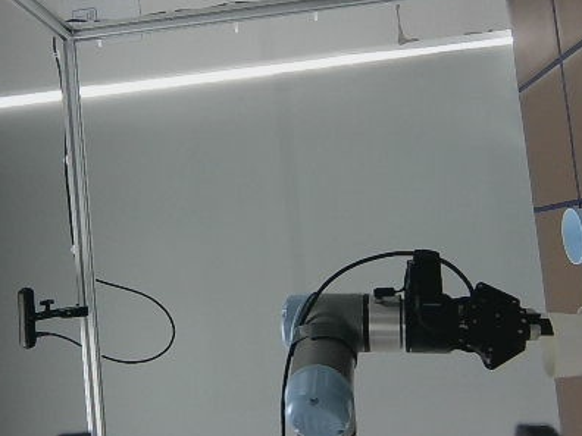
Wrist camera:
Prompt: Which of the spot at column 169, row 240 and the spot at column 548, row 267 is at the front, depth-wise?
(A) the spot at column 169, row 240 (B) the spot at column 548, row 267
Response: B

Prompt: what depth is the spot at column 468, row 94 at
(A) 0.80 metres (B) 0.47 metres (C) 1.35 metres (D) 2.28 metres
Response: D

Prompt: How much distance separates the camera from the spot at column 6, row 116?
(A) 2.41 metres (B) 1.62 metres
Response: A

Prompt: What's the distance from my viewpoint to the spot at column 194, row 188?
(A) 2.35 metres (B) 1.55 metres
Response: A

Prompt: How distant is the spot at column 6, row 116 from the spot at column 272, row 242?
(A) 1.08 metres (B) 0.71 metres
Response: A

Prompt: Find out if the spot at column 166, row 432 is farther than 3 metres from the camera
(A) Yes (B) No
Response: B

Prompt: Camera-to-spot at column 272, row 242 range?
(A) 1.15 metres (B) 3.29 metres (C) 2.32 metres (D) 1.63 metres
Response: C

